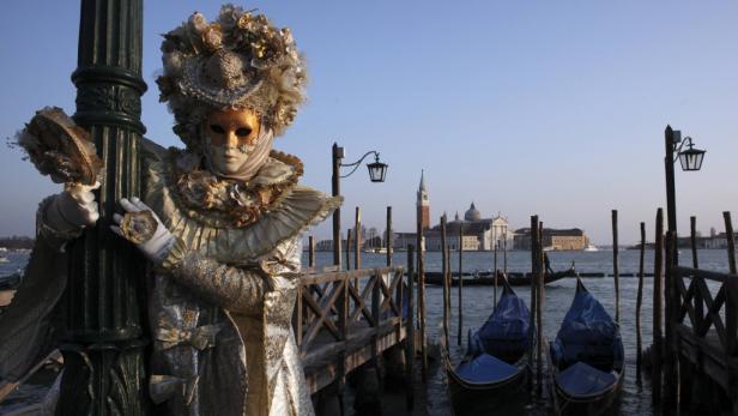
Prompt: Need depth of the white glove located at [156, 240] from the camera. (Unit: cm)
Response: 271.2 cm

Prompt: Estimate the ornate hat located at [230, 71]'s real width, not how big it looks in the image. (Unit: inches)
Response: 18.0 in

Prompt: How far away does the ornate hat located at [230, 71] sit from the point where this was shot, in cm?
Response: 291.9 cm

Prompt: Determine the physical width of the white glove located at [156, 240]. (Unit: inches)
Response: 4.2 in

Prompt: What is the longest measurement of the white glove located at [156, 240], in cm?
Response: 21.8 cm

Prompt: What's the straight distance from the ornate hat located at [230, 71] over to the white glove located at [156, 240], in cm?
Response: 60.9 cm

